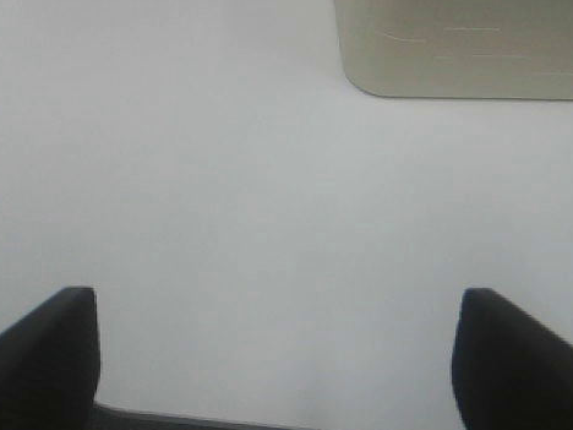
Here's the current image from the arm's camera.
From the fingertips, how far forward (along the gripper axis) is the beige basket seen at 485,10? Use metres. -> 0.281 m
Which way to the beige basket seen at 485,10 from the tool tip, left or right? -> Right
